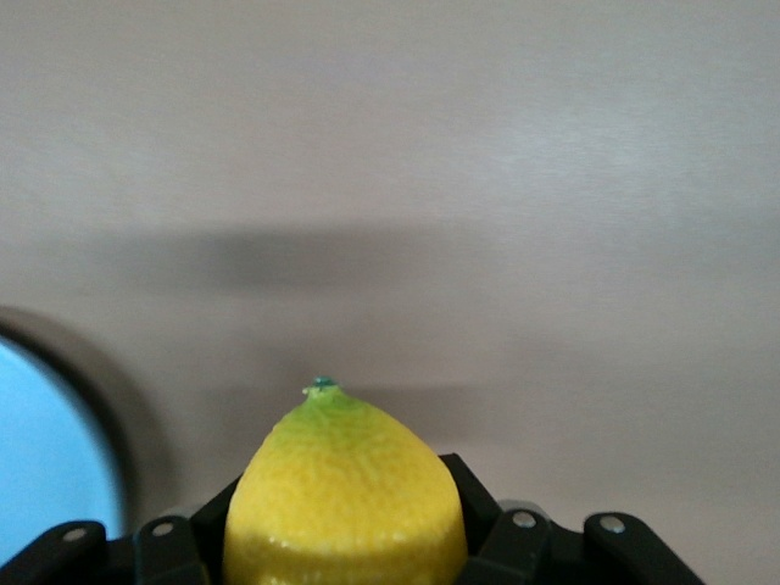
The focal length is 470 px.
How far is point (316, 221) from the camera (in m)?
0.22
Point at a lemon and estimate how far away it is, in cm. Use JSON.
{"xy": [345, 500], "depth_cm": 9.7}
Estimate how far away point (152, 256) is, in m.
0.23
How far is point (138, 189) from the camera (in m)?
0.23
